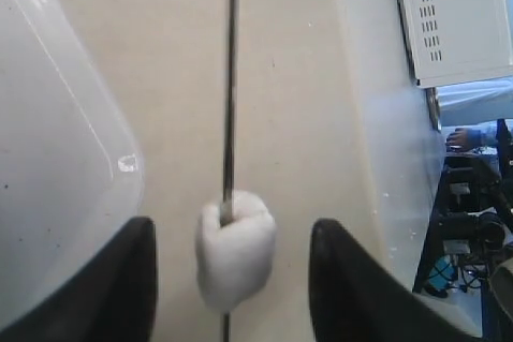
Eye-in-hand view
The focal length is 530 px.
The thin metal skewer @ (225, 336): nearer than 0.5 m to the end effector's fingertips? yes
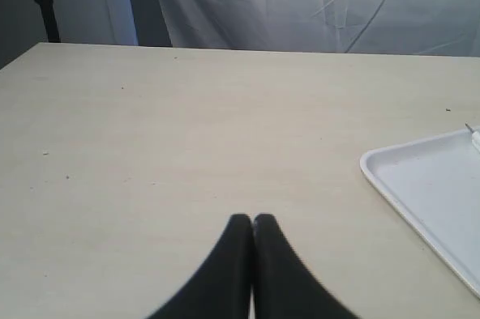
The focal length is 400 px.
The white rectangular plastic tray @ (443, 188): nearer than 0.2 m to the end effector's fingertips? no
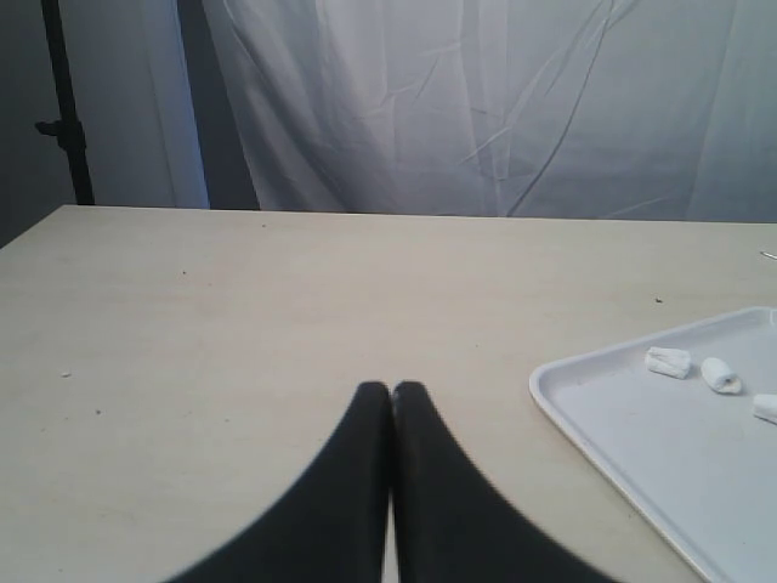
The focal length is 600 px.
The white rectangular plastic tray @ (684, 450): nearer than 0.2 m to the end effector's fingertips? no
